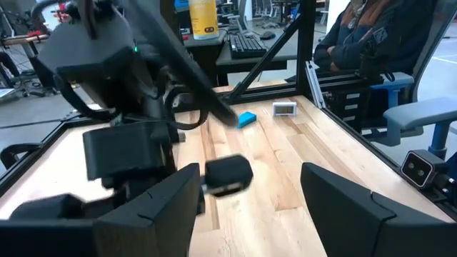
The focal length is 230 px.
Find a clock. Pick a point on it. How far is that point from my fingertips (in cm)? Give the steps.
Where the fingertips would meet: at (252, 171), depth ≈ 11.0 cm
Clock: at (284, 108), depth ≈ 61.3 cm
Ahead = object depth − fingertip depth = 61.3 − 11.0 = 50.3 cm
Right of the fingertips ≈ 13.2 cm
Down from the fingertips ≈ -7.9 cm
Total distance = √(ahead² + right² + down²) = √(50.3² + 13.2² + (-7.9)²) = 52.6 cm
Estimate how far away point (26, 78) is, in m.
3.891
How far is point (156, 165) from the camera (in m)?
0.158
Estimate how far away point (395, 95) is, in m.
1.020
